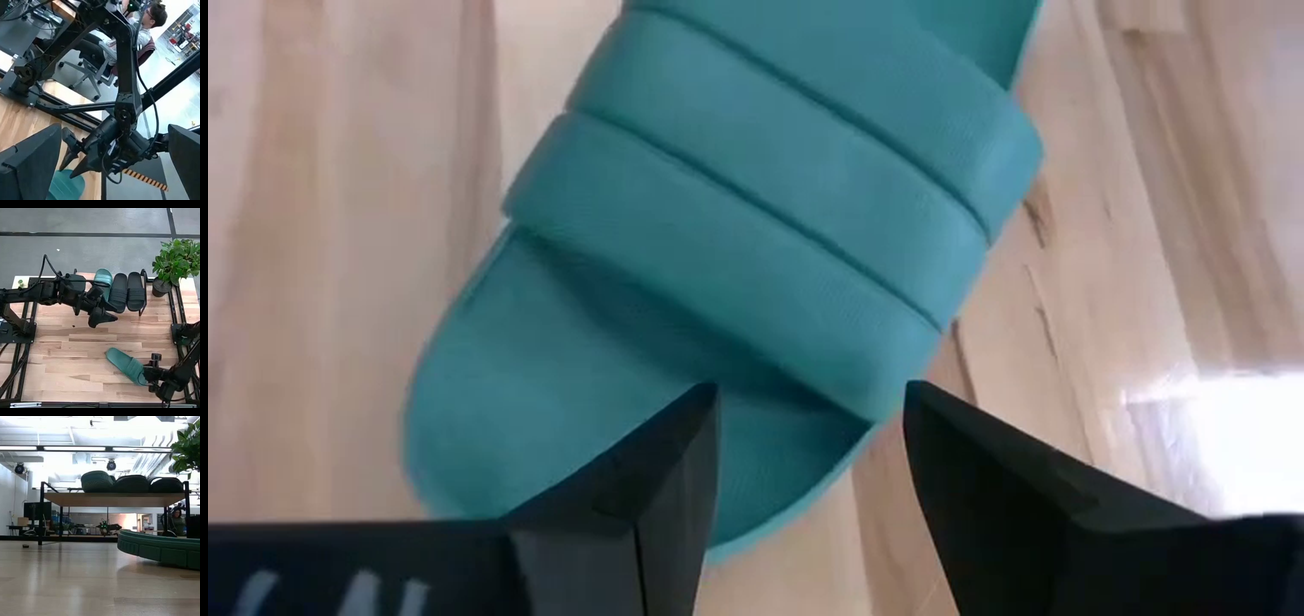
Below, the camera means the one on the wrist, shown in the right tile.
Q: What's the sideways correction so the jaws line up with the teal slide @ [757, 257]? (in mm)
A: 13 mm to the left
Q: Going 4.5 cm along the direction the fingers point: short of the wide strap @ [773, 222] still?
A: nope
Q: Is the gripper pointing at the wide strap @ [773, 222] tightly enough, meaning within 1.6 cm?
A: nope
